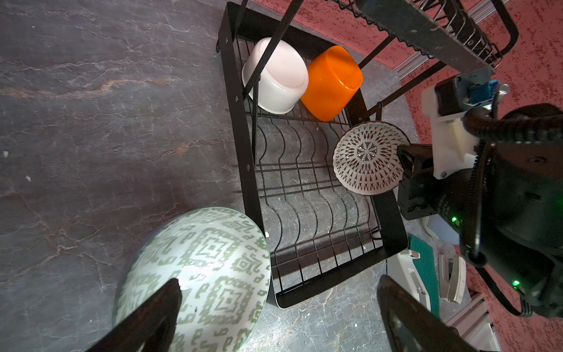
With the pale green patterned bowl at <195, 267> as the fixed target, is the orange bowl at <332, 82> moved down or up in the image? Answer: Down.
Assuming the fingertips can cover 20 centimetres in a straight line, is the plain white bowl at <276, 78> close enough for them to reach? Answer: No.
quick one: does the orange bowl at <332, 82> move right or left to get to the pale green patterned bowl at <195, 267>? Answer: Left.
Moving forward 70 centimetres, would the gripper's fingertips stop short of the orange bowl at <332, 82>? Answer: No.
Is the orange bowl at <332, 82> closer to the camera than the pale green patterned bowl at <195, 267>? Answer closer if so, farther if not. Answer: Farther.
